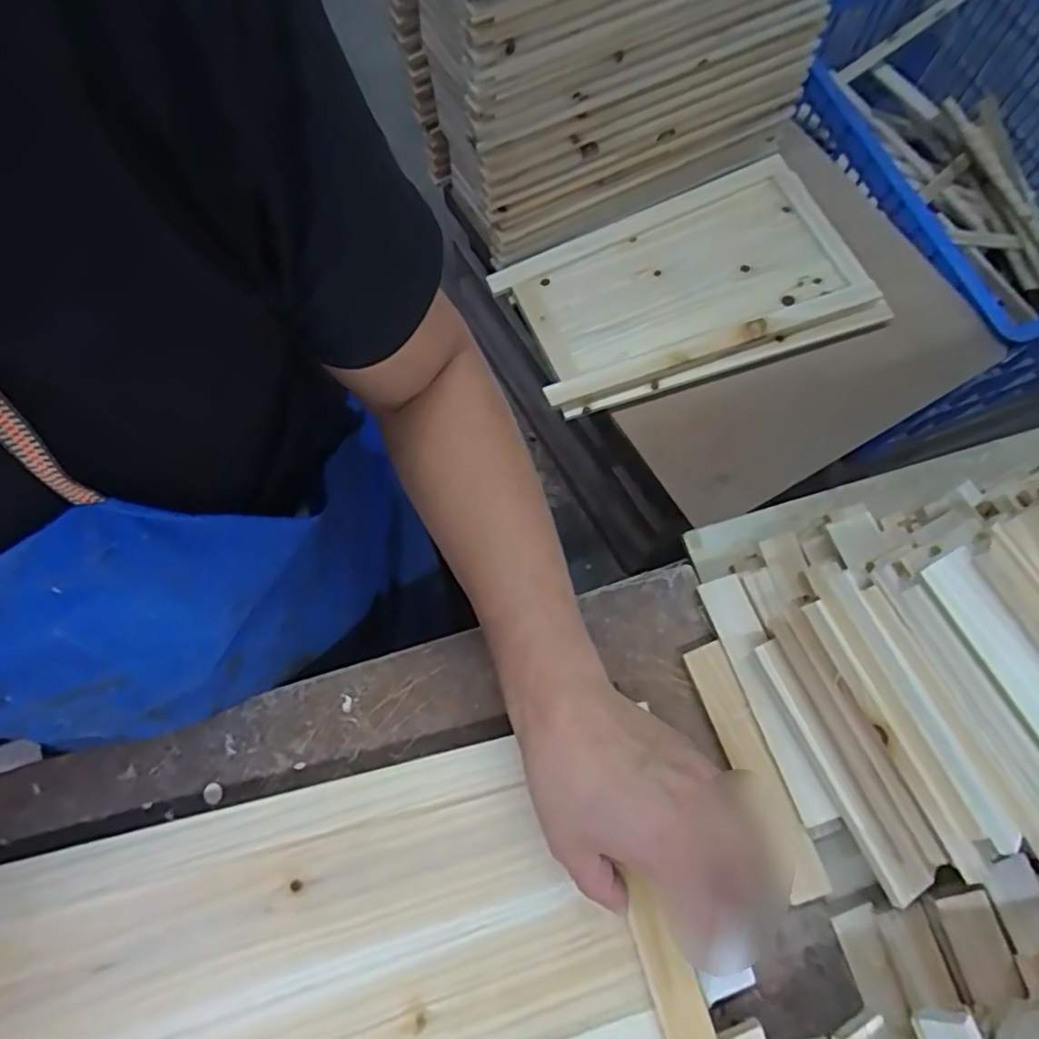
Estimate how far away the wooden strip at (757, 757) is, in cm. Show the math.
Edge pixels: (700, 646), (813, 898)
Real size ≈ 17.4 cm
Apparent size = sqrt((813 - 700)^2 + (898 - 646)^2) = 276 px
Focal length ≈ 620 px
Depth = focal length * real size / apparent size = 620 * 17.4 / 276 = 39.1 cm
